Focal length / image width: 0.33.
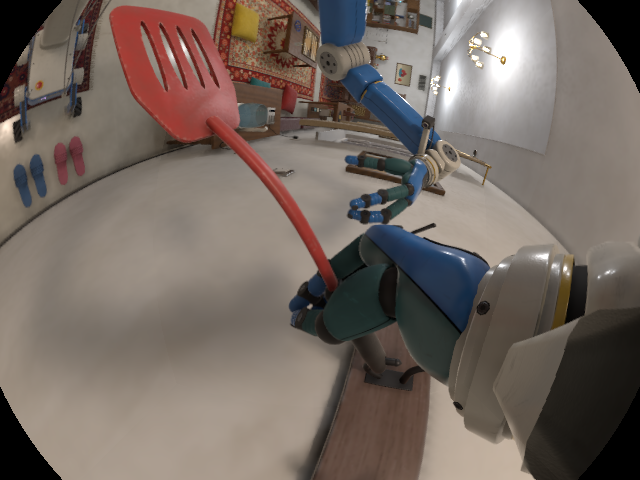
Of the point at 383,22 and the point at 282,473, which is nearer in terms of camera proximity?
the point at 282,473

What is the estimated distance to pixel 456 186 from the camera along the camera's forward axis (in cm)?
106.4

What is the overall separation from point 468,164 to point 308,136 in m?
2.122

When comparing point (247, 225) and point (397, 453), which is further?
point (247, 225)

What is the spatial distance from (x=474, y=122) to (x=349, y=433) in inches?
158.30

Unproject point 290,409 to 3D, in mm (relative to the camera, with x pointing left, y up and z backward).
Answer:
(31, -176, -170)

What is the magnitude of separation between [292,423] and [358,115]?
7936 mm

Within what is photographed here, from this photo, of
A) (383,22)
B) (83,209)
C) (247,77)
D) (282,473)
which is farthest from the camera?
(383,22)

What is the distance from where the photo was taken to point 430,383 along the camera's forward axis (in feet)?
0.597

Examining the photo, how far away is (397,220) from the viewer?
1.831 ft

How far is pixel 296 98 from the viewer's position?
282.6 cm

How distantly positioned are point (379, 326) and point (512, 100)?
9.809 ft

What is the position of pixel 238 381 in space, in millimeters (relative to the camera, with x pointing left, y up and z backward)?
(91, -157, -188)

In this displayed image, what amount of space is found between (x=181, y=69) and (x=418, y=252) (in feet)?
0.462

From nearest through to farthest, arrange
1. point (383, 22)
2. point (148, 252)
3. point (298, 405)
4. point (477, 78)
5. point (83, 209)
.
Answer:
point (298, 405) < point (148, 252) < point (83, 209) < point (477, 78) < point (383, 22)

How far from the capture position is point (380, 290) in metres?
0.082

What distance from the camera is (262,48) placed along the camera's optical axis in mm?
1791

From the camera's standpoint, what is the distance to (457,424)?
0.142m

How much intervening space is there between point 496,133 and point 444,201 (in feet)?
7.662

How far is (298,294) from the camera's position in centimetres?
16.4

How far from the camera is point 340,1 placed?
0.200 metres

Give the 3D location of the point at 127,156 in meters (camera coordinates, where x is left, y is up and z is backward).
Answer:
(1.353, 0.587, -0.970)

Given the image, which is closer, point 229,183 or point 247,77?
point 229,183
